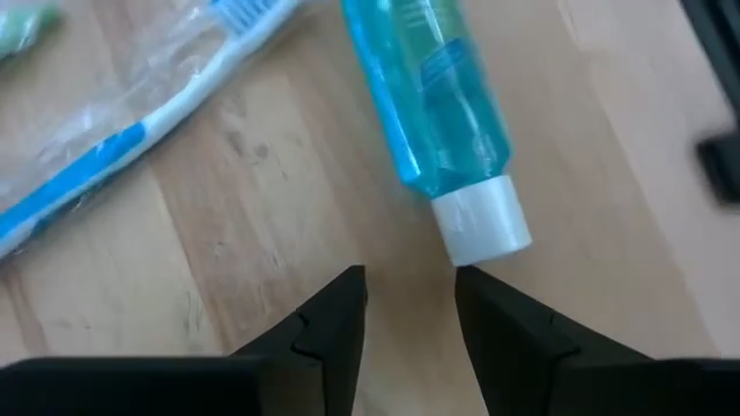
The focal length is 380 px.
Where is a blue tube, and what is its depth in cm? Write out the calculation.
Location: (434, 110)
Endpoints: (387, 140), (494, 102)
Size in pixels = √((494 - 387)² + (140 - 102)²) = 114 px
Real size ≈ 3.1 cm
Depth = focal length × real size / size in pixels = 380 × 3.1 / 114 = 10.3 cm
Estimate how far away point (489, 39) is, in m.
0.12
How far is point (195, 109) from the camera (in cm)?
11.2
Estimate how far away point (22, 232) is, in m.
0.10
